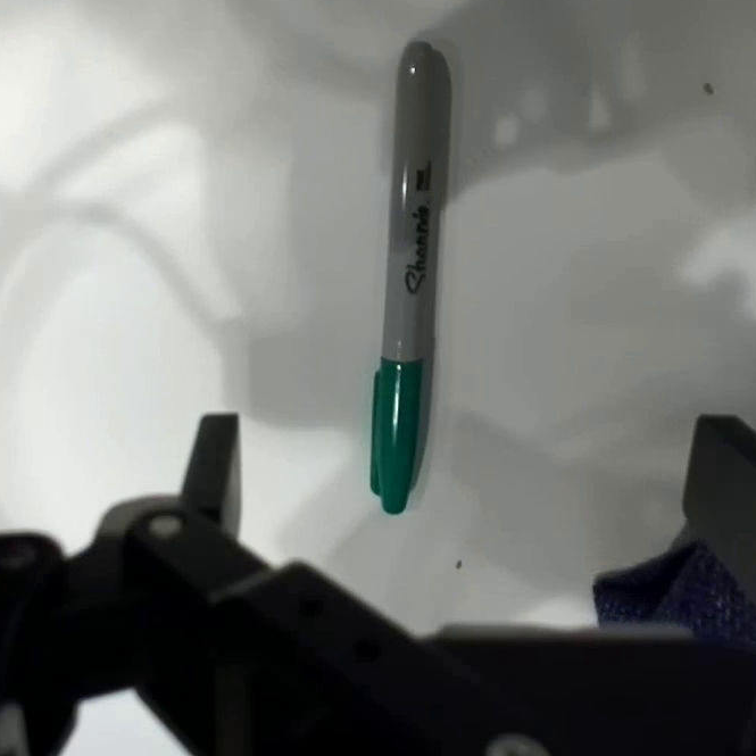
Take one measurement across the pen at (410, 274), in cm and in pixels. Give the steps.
Real span ≈ 13.4 cm
Endpoints: (392, 513), (428, 45)
Apparent span = √((428 − 392)² + (513 − 45)²) = 469 px
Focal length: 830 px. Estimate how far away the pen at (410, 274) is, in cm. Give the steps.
Depth = focal length × real span ÷ apparent span = 830 × 13.4 ÷ 469 = 23.7 cm
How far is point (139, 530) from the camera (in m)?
0.113
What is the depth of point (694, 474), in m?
0.159
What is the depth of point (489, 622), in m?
0.280
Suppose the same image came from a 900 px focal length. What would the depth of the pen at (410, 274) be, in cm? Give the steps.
Depth = focal length × real span ÷ apparent span = 900 × 13.4 ÷ 469 = 25.7 cm
